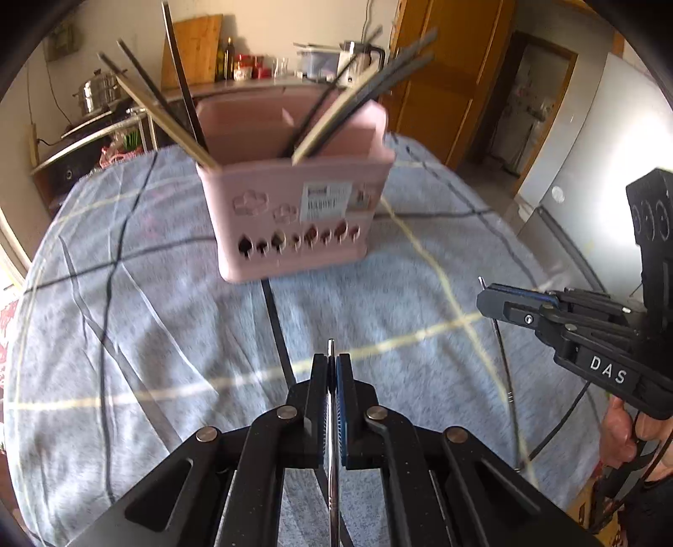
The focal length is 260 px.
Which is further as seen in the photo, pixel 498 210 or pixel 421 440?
pixel 498 210

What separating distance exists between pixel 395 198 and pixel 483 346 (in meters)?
0.223

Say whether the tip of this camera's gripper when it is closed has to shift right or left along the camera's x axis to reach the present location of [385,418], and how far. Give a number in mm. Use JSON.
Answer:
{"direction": "right", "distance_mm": 17}

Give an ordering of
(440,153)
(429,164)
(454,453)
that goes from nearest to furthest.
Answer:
(454,453)
(429,164)
(440,153)

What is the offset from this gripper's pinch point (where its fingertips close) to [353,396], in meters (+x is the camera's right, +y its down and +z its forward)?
(0.008, 0.002, -0.043)

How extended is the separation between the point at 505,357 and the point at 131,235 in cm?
42.7

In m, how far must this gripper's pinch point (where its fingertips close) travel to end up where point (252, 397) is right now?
0.074

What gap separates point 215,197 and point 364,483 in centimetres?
21.7

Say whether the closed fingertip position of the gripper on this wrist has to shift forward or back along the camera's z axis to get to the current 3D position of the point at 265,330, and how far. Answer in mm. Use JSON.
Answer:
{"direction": "forward", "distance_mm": 65}

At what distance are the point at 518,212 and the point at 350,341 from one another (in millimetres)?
2751

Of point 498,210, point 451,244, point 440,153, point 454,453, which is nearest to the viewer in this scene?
point 454,453

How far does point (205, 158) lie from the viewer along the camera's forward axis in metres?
0.130

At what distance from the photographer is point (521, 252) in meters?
0.312

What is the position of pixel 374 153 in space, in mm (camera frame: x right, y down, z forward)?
(35, -122, 198)

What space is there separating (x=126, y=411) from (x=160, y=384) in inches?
1.59

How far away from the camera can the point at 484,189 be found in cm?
213.9

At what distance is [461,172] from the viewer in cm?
223.6

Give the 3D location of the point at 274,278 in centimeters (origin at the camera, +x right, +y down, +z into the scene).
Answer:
(-5.2, -1.4, 22.5)

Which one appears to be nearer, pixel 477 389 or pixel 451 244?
pixel 477 389

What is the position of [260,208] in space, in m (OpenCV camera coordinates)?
(-0.052, -0.062, 0.174)

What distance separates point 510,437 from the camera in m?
0.162

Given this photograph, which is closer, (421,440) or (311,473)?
(421,440)

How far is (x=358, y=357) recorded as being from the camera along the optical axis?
0.638 feet

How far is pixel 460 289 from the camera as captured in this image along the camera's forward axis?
0.814 ft

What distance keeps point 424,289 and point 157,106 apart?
10.24 inches

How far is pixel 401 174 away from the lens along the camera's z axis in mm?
385

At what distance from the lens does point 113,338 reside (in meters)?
0.163
